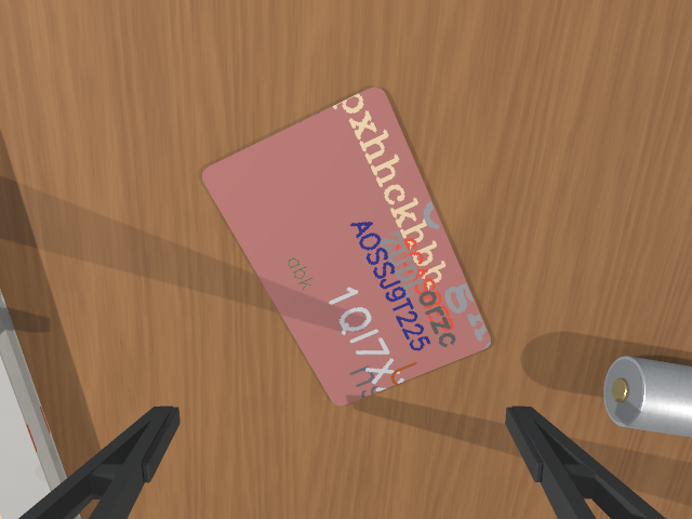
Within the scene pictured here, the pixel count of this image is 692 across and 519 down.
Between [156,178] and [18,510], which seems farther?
[18,510]

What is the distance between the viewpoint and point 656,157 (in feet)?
0.513

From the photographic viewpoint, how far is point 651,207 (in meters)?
0.162

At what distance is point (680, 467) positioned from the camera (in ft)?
0.651

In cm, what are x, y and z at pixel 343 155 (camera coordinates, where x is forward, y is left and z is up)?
(15.4, 0.1, 2.8)

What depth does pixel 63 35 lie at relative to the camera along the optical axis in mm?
142

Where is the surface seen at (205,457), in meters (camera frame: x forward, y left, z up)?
(0.194, 0.047, -0.067)

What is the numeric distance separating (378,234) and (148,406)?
93mm

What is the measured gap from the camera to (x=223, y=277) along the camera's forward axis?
16.8 cm

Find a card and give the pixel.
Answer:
[350,248]

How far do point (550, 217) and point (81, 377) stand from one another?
0.492ft

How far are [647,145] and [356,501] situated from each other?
14.7cm

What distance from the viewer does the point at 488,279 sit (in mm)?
170

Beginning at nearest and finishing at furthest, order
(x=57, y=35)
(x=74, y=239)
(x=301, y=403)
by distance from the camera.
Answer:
(x=57, y=35) → (x=74, y=239) → (x=301, y=403)

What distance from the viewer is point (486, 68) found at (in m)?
0.147

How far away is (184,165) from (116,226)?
0.089 ft

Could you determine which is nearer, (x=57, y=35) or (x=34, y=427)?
(x=57, y=35)

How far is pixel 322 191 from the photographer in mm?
158
